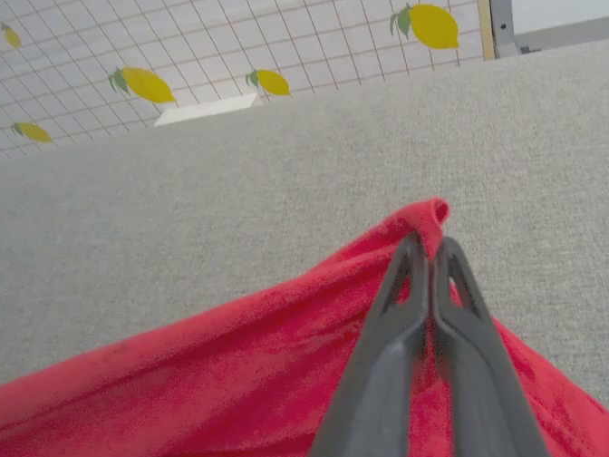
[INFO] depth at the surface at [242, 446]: 15.5cm.
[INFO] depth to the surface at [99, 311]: 25.4cm.
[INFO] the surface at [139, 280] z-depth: 26.0cm.
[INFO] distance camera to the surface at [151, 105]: 104.1cm.
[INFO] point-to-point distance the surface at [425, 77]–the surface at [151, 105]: 83.5cm.
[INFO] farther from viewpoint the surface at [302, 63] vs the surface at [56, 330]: The surface at [302, 63].
